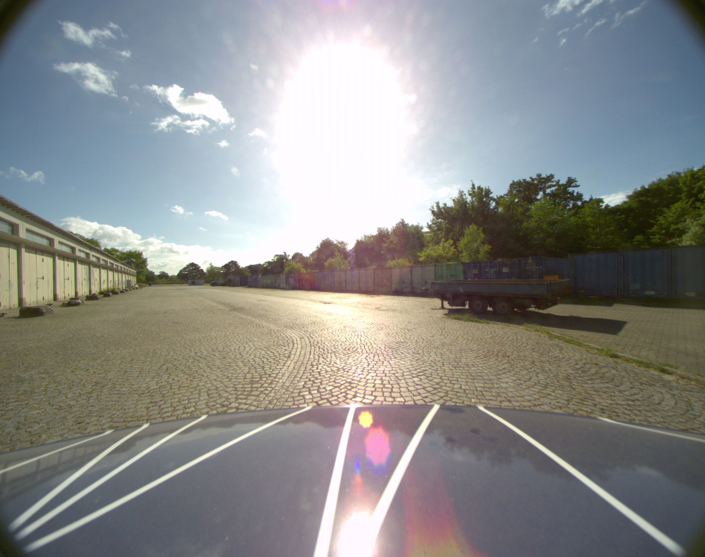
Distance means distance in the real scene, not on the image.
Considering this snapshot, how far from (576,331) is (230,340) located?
1026 cm

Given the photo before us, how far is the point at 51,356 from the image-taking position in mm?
5431

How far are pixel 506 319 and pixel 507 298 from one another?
2.80 feet

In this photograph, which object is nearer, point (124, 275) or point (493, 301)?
point (493, 301)

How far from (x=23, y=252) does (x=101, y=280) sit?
23.9 meters

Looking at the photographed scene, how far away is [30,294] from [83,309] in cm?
400

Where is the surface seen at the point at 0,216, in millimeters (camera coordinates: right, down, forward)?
(-17775, -3269, 12443)

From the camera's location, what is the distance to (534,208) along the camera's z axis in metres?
38.6

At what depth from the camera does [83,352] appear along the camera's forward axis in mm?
5738

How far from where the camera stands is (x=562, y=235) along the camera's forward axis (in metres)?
31.7

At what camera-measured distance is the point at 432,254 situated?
86.3 feet

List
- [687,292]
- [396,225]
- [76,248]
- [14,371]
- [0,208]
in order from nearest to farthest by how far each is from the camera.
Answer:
[14,371]
[687,292]
[0,208]
[76,248]
[396,225]

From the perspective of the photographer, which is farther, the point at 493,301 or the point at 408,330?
the point at 493,301

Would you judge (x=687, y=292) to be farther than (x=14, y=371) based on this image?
Yes

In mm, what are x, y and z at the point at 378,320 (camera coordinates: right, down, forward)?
(986, 1585, 9912)

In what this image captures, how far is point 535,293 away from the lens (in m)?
8.63

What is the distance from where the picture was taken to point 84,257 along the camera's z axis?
26842 millimetres

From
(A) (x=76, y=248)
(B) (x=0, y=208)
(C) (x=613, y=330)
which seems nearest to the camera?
(C) (x=613, y=330)

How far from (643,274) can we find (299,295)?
24442 mm

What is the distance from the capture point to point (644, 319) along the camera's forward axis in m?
8.80

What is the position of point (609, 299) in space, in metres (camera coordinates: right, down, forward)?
(13.38, 0.96, 12.93)

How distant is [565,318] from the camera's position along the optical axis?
9.68 m

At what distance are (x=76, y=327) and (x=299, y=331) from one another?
818 centimetres
